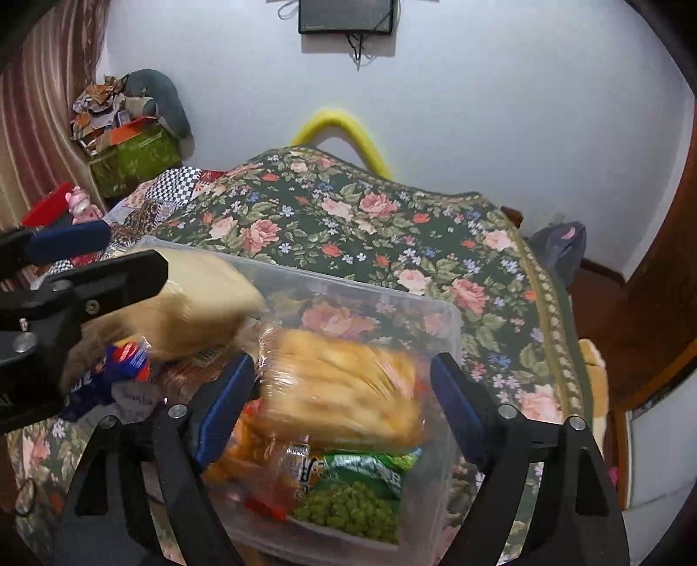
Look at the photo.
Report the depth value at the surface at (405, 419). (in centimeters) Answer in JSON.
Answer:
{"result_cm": 12.0}
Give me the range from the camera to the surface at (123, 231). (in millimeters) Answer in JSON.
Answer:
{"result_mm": 652}
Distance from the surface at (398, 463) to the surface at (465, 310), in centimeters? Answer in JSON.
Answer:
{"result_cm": 20.1}
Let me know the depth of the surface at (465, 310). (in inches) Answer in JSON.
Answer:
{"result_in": 10.9}
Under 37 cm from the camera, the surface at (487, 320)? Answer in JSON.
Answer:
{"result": true}
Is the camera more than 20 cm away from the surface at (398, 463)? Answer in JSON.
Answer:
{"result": false}
